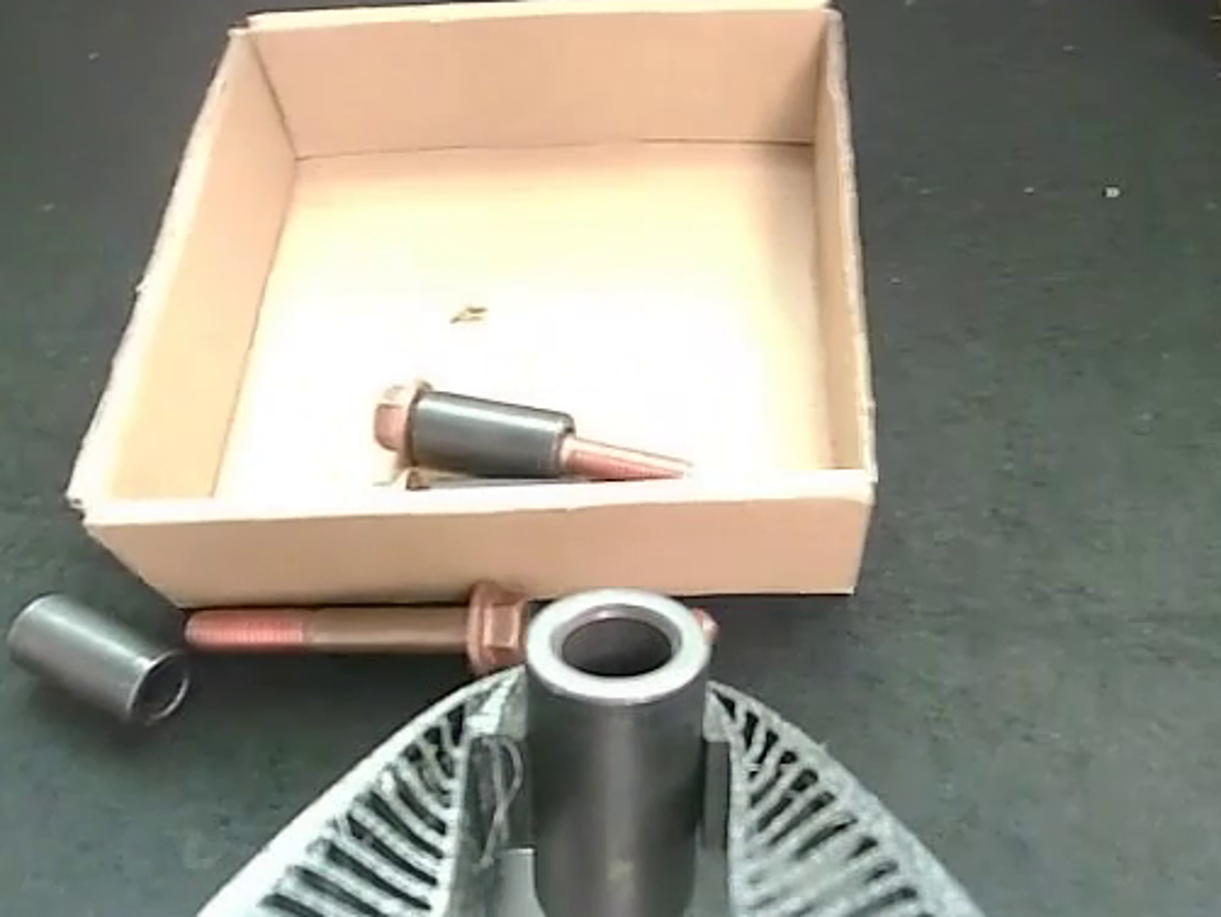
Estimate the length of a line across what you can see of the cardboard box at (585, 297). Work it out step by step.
Real span: about 16.0 cm
Opposite edges: (138, 307), (860, 292)
Span in pixels = sqrt((860 - 138)^2 + (307 - 292)^2) = 722 px
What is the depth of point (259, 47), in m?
0.303
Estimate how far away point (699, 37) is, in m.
0.300
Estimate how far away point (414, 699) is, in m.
0.241
